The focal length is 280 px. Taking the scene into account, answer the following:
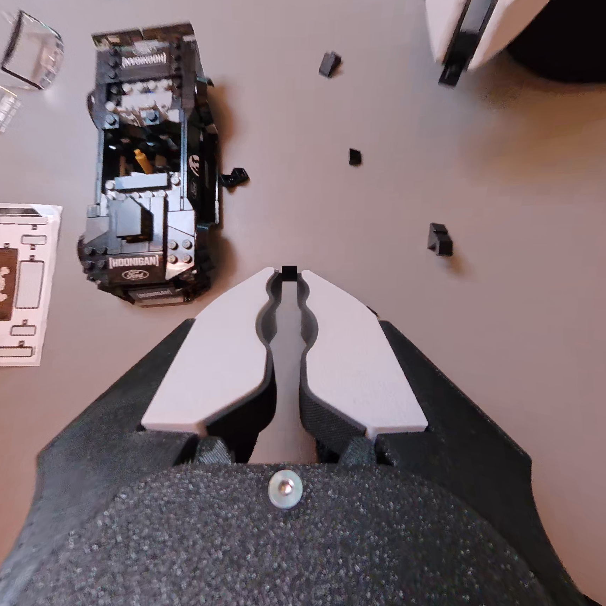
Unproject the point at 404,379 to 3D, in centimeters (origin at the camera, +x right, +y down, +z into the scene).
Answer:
(2.7, 2.0, 7.7)

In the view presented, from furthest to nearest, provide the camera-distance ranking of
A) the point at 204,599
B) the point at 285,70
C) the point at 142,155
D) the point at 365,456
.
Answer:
the point at 285,70, the point at 142,155, the point at 365,456, the point at 204,599

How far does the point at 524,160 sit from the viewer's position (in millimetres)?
180

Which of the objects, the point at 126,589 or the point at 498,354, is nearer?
the point at 126,589

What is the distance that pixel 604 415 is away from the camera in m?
0.163

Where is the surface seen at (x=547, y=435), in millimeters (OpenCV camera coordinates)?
(132, 72, 163)

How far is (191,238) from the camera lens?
0.154 metres

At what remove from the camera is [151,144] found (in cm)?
16.4

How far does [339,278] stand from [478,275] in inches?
3.22

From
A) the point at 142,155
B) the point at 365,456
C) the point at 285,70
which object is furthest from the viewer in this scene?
the point at 285,70

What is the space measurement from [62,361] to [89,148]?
5.85 inches

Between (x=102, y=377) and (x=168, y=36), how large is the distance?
21.7cm

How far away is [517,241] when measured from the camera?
175mm

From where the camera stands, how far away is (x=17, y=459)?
0.554ft

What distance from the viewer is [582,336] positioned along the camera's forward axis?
0.553 ft

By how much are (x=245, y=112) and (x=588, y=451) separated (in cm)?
28.7

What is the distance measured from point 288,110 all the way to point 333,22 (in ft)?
0.246

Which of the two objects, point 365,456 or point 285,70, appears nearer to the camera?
point 365,456

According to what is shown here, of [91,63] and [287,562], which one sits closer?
[287,562]

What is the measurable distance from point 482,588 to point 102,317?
208 millimetres

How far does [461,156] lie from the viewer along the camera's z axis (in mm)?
182

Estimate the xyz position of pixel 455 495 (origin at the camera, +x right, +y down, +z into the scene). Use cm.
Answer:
(2.8, 3.5, 5.5)

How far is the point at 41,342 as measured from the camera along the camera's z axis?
0.176m
